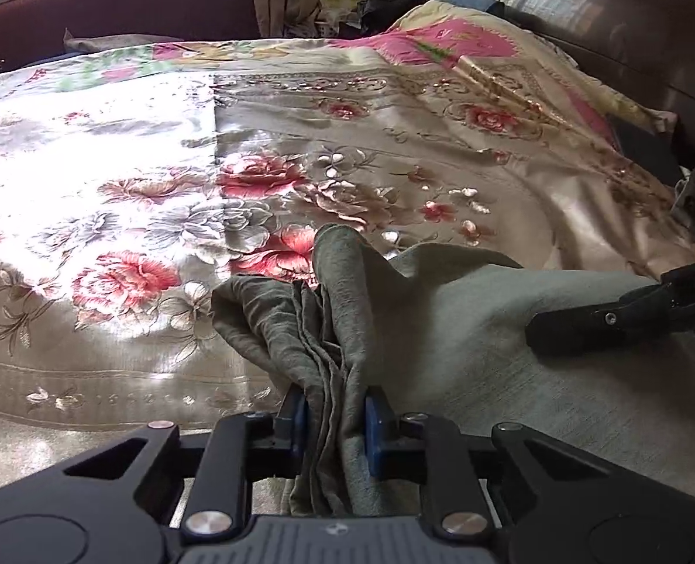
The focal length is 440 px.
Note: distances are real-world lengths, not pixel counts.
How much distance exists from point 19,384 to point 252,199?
0.26 m

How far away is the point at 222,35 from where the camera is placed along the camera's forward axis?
1797mm

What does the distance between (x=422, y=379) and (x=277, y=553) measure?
106 mm

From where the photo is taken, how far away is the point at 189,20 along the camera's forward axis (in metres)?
1.70

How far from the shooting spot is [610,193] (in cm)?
49.2

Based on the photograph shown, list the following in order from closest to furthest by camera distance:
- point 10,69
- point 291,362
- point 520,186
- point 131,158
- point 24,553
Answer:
point 24,553, point 291,362, point 131,158, point 520,186, point 10,69

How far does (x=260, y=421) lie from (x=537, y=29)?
140.9cm

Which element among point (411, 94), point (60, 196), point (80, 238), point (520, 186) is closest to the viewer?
point (80, 238)

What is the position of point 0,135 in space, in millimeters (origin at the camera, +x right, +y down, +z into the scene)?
(-501, -218, 460)

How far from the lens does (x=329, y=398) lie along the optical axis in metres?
0.13

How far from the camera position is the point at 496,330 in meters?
0.16

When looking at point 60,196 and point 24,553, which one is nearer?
point 24,553

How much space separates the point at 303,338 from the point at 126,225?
0.826ft

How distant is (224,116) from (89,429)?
0.47m

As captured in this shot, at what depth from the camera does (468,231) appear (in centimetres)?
38.1

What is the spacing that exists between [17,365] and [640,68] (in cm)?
124.5

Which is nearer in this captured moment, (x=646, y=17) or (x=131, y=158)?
(x=131, y=158)

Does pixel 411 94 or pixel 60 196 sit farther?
pixel 411 94

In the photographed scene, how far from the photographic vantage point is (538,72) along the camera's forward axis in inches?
30.73

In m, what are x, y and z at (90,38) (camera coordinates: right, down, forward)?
(-1.175, -1.140, 1.530)

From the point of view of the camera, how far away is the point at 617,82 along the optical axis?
2.876 feet

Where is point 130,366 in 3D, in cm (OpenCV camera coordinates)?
(-11.9, 4.6, 21.6)

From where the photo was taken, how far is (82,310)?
0.783 ft
